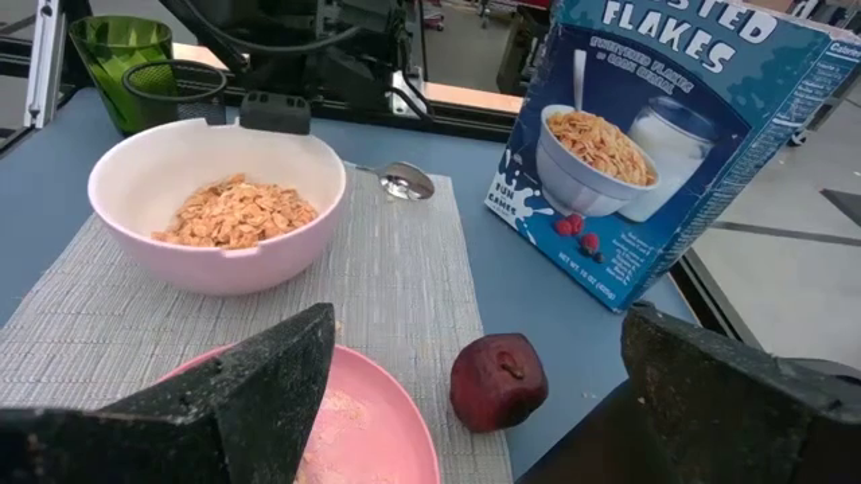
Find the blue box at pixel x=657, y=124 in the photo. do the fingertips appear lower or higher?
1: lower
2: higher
1
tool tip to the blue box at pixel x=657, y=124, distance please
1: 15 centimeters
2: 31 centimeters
2
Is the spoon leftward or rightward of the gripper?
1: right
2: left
2
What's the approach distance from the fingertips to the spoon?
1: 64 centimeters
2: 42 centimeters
2
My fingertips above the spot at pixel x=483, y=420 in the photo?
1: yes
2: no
1
